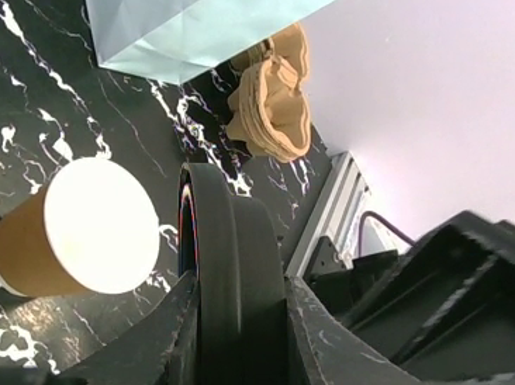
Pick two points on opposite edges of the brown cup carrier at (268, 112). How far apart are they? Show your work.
Physical span: about 11.1 cm
Edge pixels: (268, 58), (268, 155)
Apparent span = 155 - 58 = 97 px
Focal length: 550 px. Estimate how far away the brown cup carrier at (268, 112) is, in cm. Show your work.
Depth = focal length * physical span / apparent span = 550 * 11.1 / 97 = 62.9 cm
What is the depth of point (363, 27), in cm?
78.7
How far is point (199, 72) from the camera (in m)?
0.571
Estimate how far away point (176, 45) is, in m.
0.501
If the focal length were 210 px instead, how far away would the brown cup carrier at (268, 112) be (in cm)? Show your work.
Depth = focal length * physical span / apparent span = 210 * 11.1 / 97 = 24.0 cm
